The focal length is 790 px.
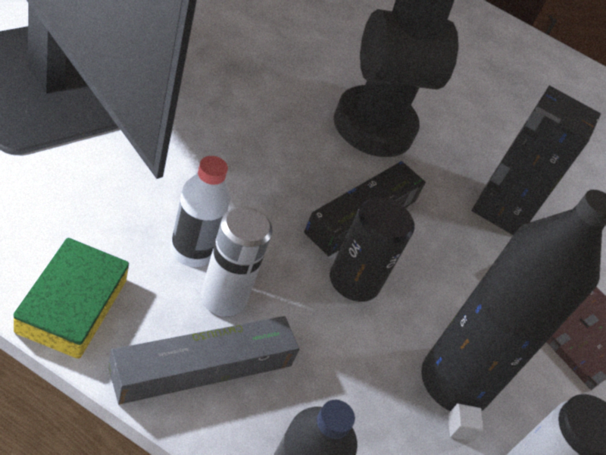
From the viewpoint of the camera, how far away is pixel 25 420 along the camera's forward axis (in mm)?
1635

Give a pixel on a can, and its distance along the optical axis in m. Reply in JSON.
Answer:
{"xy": [371, 249], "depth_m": 0.867}

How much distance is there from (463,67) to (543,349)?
0.554 metres

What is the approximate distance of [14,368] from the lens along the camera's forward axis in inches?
67.00

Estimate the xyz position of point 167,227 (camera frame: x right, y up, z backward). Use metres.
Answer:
(-0.162, 0.000, -0.939)

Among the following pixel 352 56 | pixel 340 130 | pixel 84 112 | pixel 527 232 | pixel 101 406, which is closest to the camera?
pixel 527 232

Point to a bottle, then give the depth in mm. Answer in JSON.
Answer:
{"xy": [201, 213], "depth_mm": 841}

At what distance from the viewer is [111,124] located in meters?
1.010

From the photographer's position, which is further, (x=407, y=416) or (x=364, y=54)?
(x=364, y=54)

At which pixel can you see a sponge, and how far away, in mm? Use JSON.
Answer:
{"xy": [70, 298], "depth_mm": 803}

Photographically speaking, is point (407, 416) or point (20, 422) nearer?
point (407, 416)

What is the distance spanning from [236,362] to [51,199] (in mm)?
308

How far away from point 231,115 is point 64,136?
23.4cm

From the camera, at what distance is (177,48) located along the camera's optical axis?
0.692 meters

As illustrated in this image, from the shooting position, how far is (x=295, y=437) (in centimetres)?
68.1

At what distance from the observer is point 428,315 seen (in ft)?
3.139

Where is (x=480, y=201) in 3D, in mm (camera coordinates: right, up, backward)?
(245, 36, -1082)

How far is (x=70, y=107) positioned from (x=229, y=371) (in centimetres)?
42.6

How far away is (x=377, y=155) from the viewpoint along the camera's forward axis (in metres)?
1.116

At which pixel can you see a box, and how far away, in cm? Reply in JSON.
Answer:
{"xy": [536, 160], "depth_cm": 100.2}

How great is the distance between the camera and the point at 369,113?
3.615 ft
